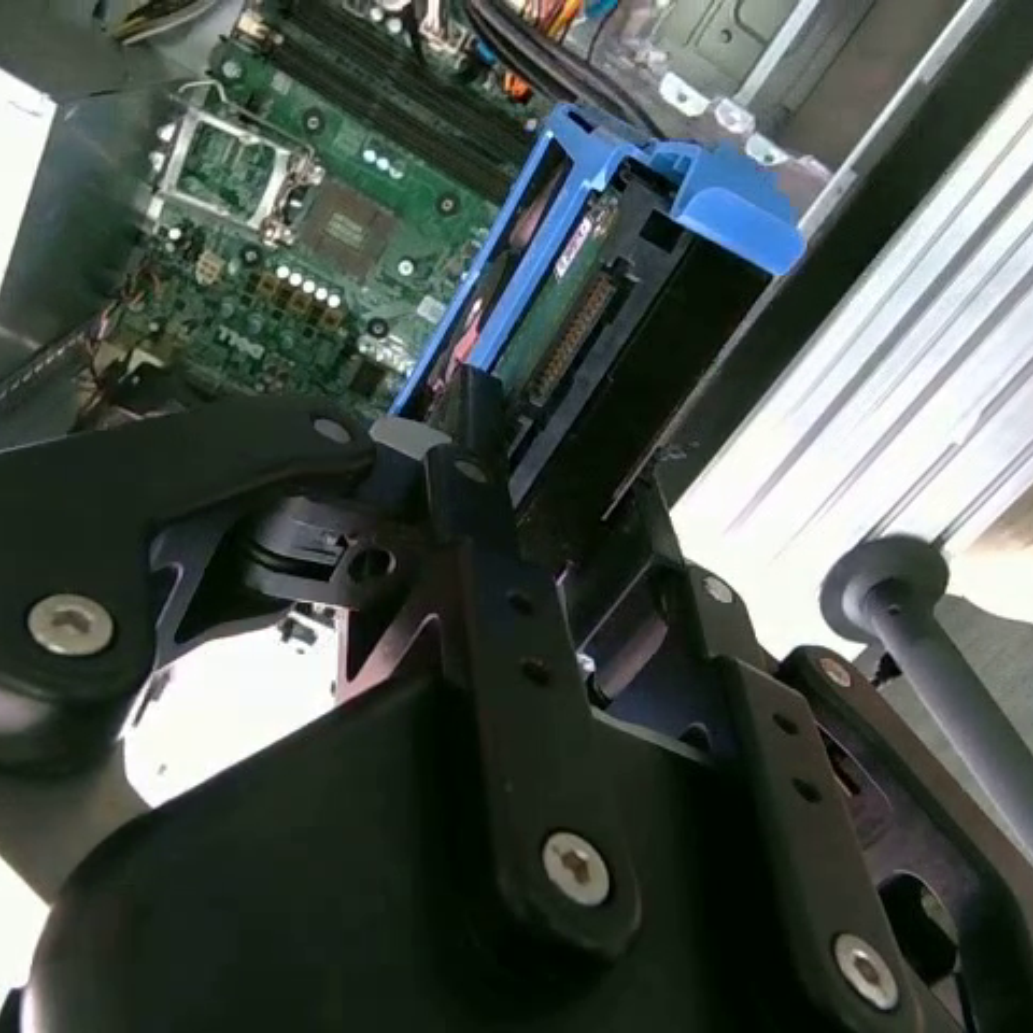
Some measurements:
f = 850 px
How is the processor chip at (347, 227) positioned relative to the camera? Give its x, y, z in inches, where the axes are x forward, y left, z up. (17.0, 2.6, 5.7)
